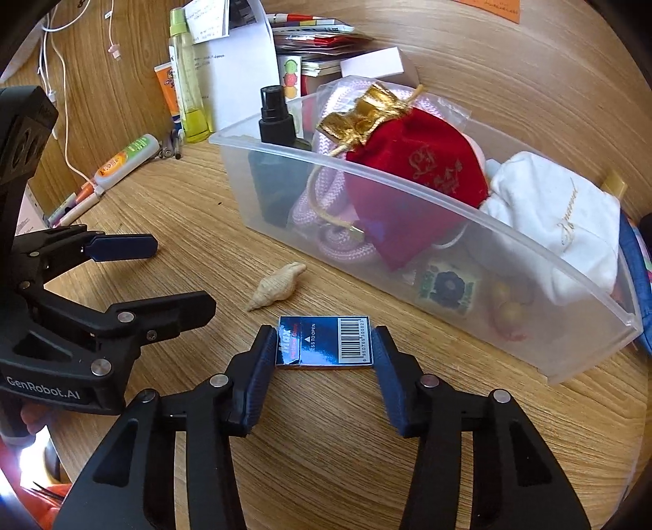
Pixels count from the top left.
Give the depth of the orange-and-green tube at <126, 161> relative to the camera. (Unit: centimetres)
24.4 centimetres

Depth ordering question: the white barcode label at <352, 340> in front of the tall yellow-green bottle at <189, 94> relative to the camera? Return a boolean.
true

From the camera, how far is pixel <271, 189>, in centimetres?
13.0 centimetres

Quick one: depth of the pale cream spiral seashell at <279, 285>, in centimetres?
13.4 centimetres

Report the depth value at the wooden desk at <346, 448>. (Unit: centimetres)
9.3 centimetres

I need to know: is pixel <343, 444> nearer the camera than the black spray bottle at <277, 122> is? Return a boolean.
true

